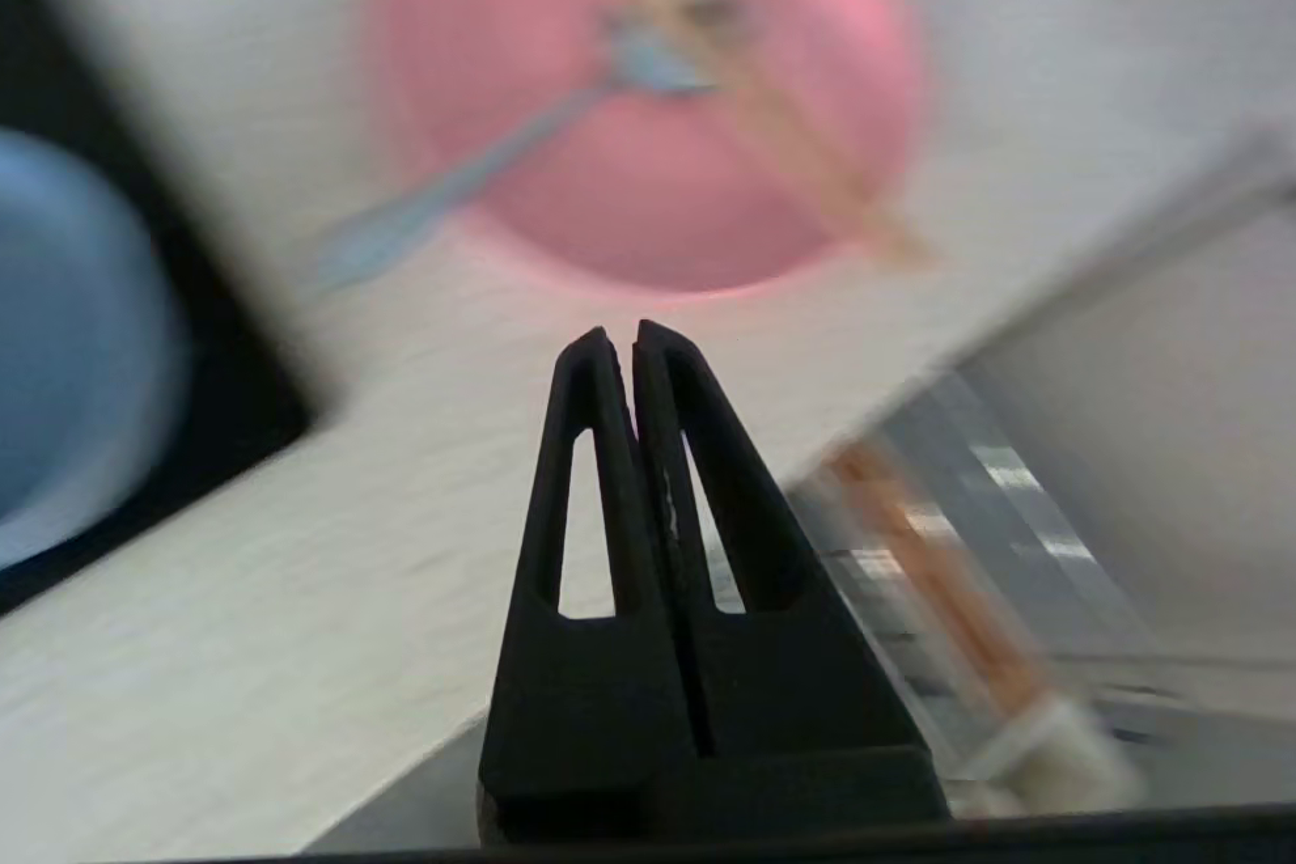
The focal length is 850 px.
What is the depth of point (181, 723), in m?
0.245
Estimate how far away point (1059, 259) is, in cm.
34.1
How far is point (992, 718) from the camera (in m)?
0.559
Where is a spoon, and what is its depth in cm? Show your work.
Location: (375, 240)
Edge pixels: (325, 241), (670, 48)
Span in the image = √((670 - 325)² + (241 - 48)²) = 395 px
Actual span ≈ 14.7 cm
Depth = focal length × actual span / span in the image = 850 × 14.7 / 395 = 31.6 cm
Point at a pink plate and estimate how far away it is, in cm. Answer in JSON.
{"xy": [642, 204], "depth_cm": 30.6}
